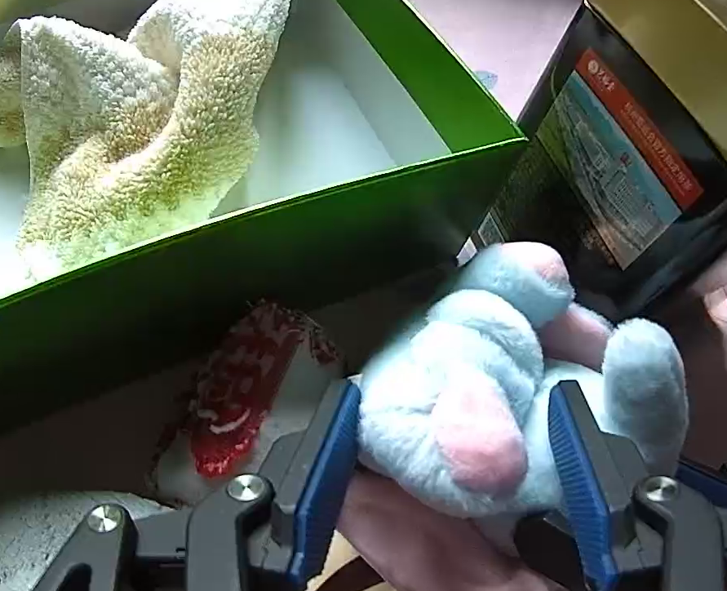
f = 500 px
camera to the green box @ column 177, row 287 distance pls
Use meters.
approximately 0.128 meters
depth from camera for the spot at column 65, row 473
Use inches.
approximately 5.6 inches
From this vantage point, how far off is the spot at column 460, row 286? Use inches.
approximately 5.7 inches
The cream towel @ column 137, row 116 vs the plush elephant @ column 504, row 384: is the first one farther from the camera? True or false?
true
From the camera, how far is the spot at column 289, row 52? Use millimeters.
approximately 260 millimeters
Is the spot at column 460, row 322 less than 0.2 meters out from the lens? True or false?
true
